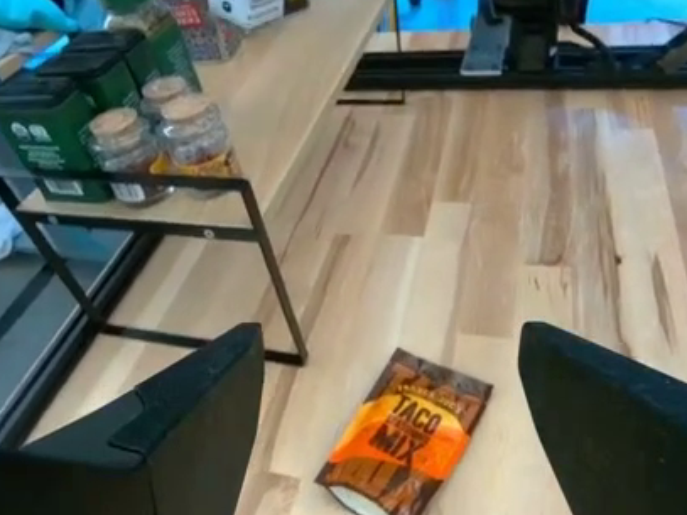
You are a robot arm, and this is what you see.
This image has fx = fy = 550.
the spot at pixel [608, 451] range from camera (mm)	77
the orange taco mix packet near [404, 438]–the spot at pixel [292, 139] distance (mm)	227
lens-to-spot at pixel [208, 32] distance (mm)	499
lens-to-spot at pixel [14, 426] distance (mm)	421
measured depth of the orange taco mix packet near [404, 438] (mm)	371
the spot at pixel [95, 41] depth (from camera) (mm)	380
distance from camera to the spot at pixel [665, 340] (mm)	410
